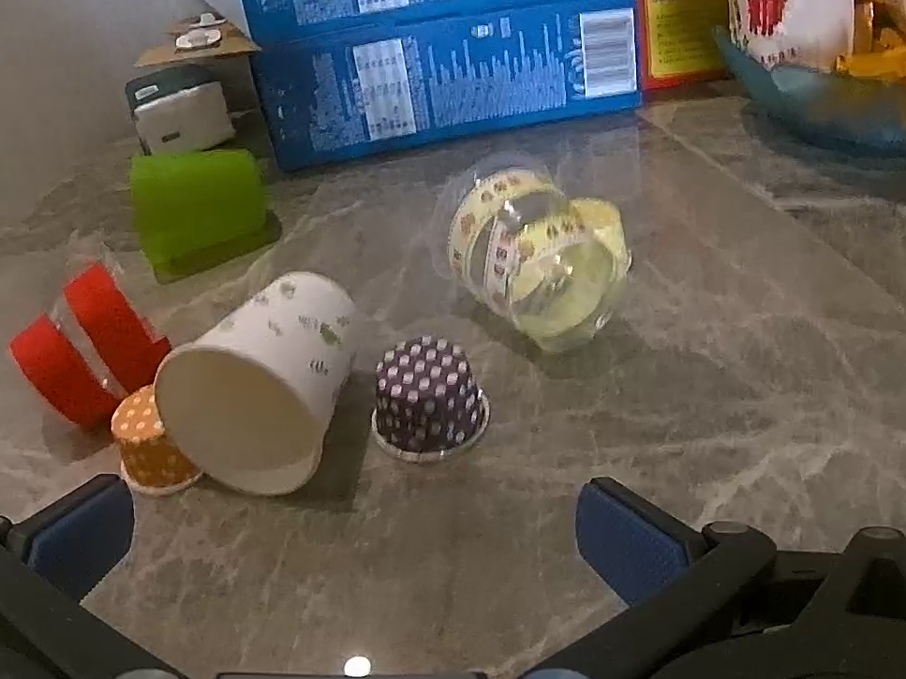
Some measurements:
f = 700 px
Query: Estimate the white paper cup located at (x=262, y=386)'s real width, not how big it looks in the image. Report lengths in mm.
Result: 65 millimeters
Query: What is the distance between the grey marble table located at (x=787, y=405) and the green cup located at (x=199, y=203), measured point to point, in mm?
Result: 358 millimeters
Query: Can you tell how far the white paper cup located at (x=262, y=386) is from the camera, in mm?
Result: 251 millimeters
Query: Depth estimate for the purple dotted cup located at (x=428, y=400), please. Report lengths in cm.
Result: 26.9 centimeters
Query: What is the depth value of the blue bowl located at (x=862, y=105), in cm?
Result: 35.1 centimeters
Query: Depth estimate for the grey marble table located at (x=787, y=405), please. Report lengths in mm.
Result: 255 millimeters
